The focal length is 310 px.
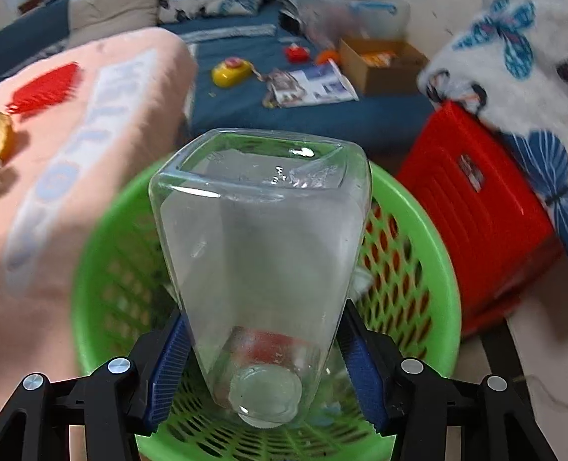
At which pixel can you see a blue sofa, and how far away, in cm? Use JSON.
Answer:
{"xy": [259, 93], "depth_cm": 82.5}

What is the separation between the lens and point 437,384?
0.218ft

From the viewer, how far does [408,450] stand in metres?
0.047

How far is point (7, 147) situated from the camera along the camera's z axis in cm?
25.0

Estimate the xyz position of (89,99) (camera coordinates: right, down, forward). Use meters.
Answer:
(-0.252, -0.172, 0.316)

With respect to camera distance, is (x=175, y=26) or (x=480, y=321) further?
(x=175, y=26)

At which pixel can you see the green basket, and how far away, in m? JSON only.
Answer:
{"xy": [412, 265], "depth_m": 0.233}

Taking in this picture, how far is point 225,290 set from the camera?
0.078m

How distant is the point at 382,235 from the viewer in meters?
0.263

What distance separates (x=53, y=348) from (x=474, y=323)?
2.128 ft

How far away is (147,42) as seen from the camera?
417mm

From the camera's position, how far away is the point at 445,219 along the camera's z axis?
0.449 meters

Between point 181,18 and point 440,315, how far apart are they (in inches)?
69.30

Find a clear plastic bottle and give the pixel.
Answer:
(262, 245)

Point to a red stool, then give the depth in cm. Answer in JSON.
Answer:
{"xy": [476, 215], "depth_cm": 37.8}

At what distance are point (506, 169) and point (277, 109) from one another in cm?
60.2

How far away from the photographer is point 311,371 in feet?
0.309

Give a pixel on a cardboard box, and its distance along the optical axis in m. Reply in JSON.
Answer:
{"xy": [382, 56], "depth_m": 0.893}

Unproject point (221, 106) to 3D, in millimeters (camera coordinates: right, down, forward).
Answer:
(-170, -346, 795)

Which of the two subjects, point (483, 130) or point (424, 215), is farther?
point (483, 130)

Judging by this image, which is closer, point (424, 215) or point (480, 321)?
point (424, 215)

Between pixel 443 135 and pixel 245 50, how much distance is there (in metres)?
0.879
